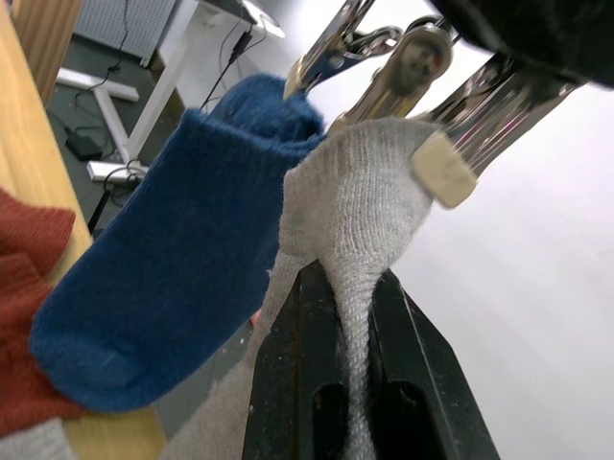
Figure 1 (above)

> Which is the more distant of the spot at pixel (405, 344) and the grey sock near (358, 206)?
the grey sock near (358, 206)
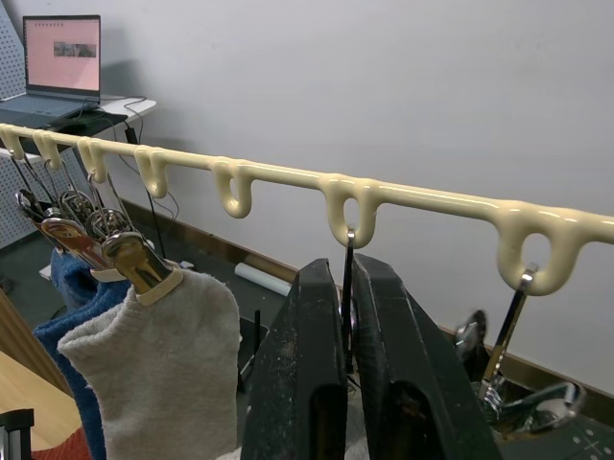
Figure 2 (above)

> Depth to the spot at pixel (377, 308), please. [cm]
7 cm
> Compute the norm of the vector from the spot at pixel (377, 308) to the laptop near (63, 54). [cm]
128 cm
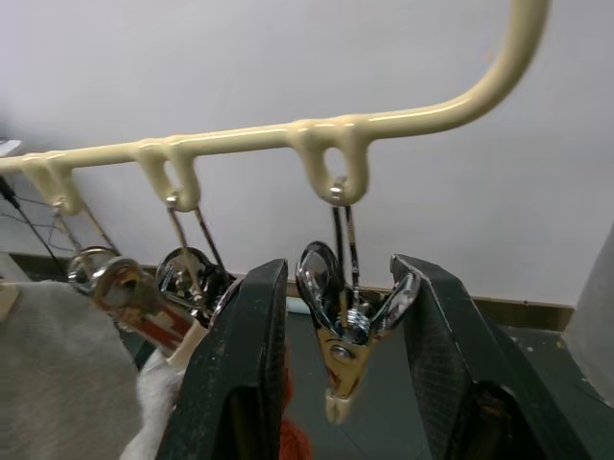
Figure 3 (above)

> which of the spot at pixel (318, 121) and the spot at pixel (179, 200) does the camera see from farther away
the spot at pixel (179, 200)
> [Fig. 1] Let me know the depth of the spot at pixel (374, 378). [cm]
6 cm
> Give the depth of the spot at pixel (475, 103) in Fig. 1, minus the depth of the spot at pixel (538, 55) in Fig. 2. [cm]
-51 cm
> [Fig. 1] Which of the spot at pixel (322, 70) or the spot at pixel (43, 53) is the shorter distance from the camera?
the spot at pixel (322, 70)
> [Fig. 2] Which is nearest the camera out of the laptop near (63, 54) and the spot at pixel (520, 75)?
the spot at pixel (520, 75)
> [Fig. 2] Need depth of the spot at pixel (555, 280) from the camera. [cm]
8 cm
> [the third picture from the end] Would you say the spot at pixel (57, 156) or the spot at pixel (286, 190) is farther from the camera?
the spot at pixel (57, 156)
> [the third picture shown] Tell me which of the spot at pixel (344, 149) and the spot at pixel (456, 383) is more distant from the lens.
the spot at pixel (344, 149)
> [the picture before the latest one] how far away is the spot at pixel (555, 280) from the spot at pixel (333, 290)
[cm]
5 cm
